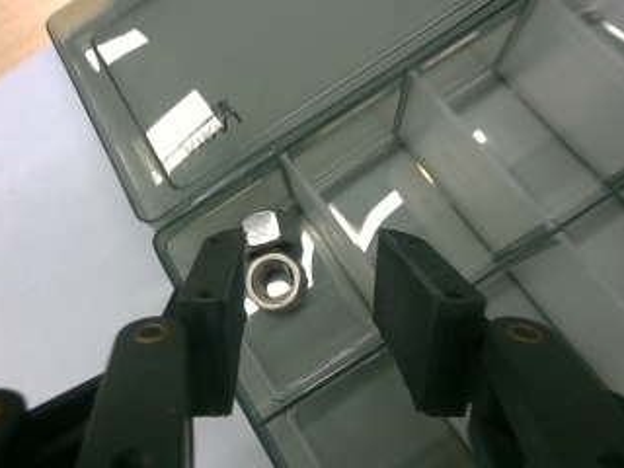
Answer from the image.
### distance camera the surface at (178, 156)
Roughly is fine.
17 cm

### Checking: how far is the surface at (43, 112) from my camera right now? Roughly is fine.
19 cm

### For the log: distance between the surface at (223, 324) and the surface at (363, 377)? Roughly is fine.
9 cm

